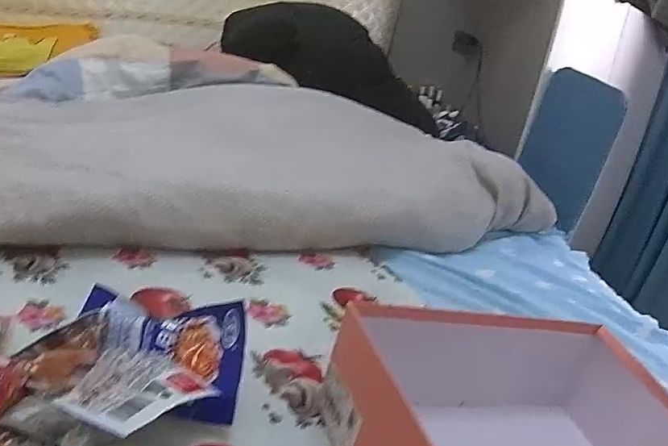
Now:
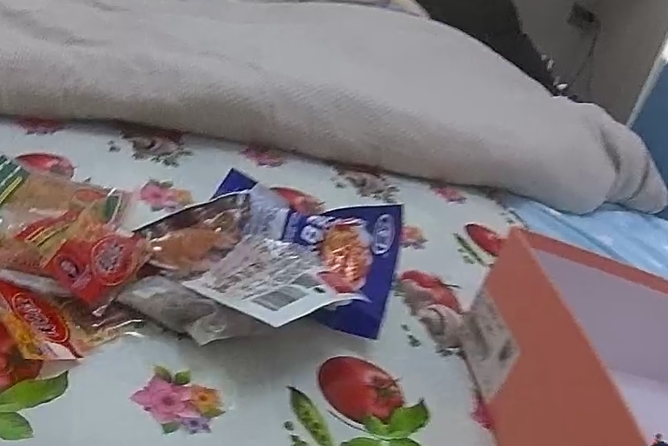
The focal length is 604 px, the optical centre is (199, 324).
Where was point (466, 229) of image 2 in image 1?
[334, 295]
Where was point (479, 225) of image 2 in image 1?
[347, 288]
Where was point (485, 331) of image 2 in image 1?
[336, 400]
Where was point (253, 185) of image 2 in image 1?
[113, 298]
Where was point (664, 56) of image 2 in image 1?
[549, 66]
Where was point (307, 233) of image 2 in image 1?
[161, 339]
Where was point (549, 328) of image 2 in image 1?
[380, 397]
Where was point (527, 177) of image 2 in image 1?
[398, 229]
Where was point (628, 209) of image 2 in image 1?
[515, 233]
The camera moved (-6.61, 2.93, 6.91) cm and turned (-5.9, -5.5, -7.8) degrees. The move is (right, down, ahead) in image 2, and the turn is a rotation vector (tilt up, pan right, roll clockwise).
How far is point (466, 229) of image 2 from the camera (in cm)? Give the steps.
Match in image 1: (334, 295)
Lens distortion: too large to triangulate
Depth by eye: about 66.3 cm
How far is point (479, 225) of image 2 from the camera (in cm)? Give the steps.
Match in image 1: (347, 288)
Lens distortion: too large to triangulate
Depth by eye: about 68.0 cm
